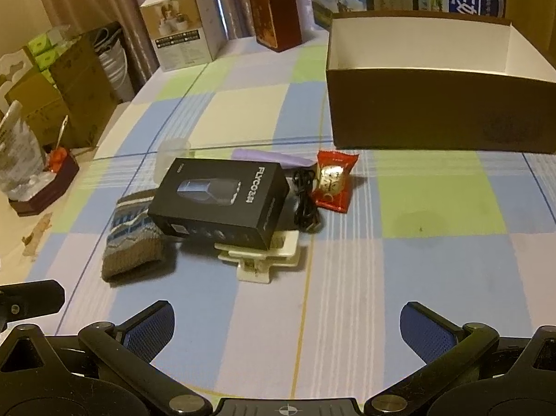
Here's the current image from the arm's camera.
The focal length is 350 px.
Suppose a coordinate system puts the red snack packet at column 334, row 178 at a higher x than the knitted striped pouch. Toward which image side, right or left, does x increase?
Right.
To have a horizontal scan of the image reach the white clip before the knitted striped pouch, should it begin at the left or right edge?
Right.
Suppose a camera move to centre the open brown cardboard box at column 445, row 96 is too small. Which side of centre will the open brown cardboard box at column 445, row 96 still be on, right or left?
Right.
